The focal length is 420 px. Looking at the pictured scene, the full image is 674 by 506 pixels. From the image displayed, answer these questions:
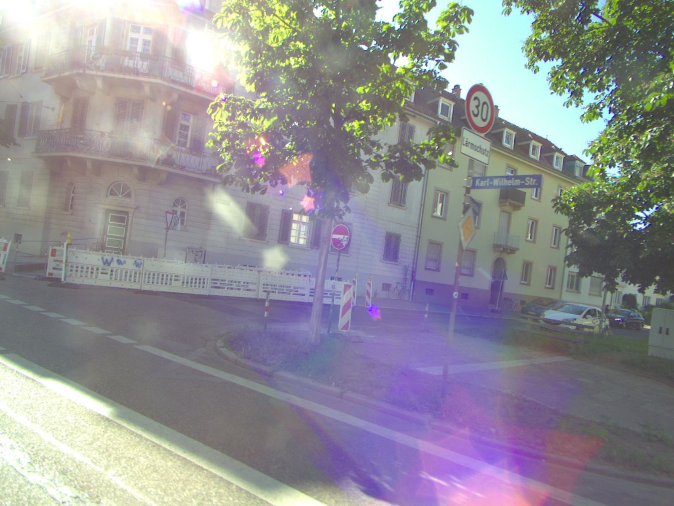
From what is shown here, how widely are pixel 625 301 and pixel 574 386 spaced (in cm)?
5314

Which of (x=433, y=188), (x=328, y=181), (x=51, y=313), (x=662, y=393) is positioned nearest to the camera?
(x=328, y=181)

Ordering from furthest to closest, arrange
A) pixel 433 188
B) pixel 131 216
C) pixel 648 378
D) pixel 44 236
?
1. pixel 433 188
2. pixel 44 236
3. pixel 131 216
4. pixel 648 378

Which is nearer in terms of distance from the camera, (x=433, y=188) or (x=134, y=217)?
(x=134, y=217)

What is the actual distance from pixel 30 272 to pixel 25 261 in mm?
2844

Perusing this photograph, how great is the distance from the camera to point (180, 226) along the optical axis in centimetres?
1614

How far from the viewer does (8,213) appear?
67.2ft

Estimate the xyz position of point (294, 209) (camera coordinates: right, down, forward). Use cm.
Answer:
(-219, -214, 2129)

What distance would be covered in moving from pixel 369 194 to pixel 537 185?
2.84 meters

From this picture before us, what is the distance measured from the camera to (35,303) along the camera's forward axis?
27.3 ft

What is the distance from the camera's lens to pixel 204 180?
59.2 feet

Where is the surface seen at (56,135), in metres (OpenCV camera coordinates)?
(-12.91, -5.20, 18.79)

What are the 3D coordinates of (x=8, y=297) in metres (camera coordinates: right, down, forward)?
(-6.92, 0.90, 8.50)

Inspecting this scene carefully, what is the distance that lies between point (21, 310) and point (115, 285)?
535 cm

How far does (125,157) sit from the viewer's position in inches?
693

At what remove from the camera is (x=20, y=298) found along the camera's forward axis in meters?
8.58

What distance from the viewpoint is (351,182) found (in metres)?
6.41

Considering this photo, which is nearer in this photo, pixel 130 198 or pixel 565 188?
pixel 565 188

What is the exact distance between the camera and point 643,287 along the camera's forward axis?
10.1 meters

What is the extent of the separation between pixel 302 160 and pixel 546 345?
8939 mm

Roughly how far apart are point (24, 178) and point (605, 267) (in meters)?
24.2

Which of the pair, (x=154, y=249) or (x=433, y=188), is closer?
(x=154, y=249)

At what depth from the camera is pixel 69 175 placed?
60.4 feet
